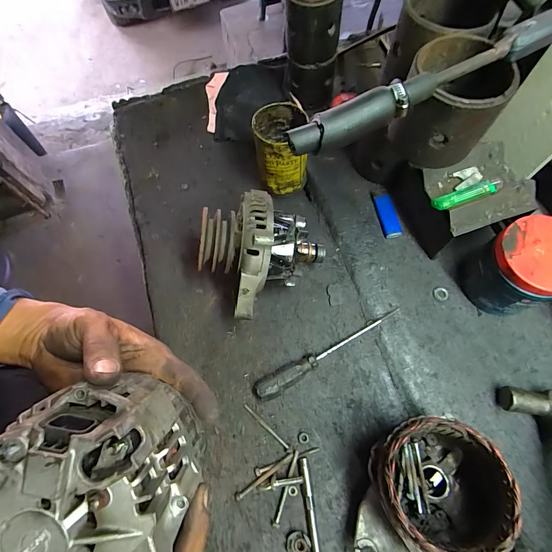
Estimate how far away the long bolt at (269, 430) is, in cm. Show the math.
Opposite edges: (243, 404), (289, 450)
Real size across the view ~ 7.8 cm
Apparent size = sqrt((289 - 243)**2 + (450 - 404)**2) = 65 px
Focal length ~ 320 px
Distance from the camera = focal length * real size / apparent size = 320 * 7.8 / 65 = 38.4 cm
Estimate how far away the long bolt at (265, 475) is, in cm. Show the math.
Opposite edges: (234, 498), (293, 454)
Real size across the view ~ 8.4 cm
Apparent size = sqrt((293 - 234)**2 + (498 - 454)**2) = 74 px
Distance from the camera = focal length * real size / apparent size = 320 * 8.4 / 74 = 36.3 cm
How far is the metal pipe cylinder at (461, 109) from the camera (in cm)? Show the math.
Opposite edges: (490, 42), (403, 159)
Real size across the view ~ 14.0 cm
Apparent size = sqrt((490 - 403)**2 + (159 - 42)**2) = 146 px
Distance from the camera = focal length * real size / apparent size = 320 * 14.0 / 146 = 30.7 cm
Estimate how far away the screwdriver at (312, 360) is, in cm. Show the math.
Opposite edges: (257, 399), (395, 307)
Real size across the view ~ 21.1 cm
Apparent size = sqrt((395 - 257)**2 + (399 - 307)**2) = 166 px
Distance from the camera = focal length * real size / apparent size = 320 * 21.1 / 166 = 40.7 cm
